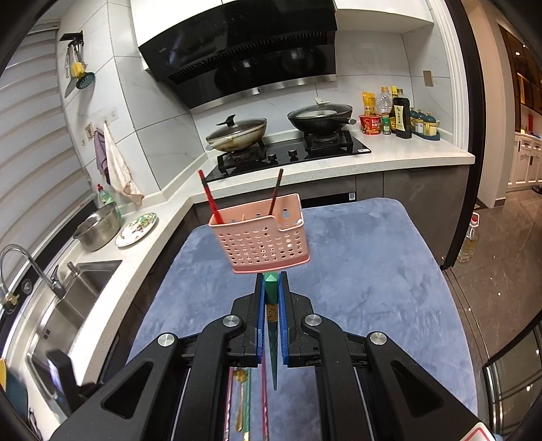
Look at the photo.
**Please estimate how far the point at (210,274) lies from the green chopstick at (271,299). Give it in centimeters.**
44.0cm

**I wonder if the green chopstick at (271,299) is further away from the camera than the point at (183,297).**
Nope

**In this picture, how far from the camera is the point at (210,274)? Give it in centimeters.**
51.1cm

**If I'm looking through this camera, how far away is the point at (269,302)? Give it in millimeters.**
108mm

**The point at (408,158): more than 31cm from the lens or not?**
Yep

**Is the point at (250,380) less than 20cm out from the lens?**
Nope

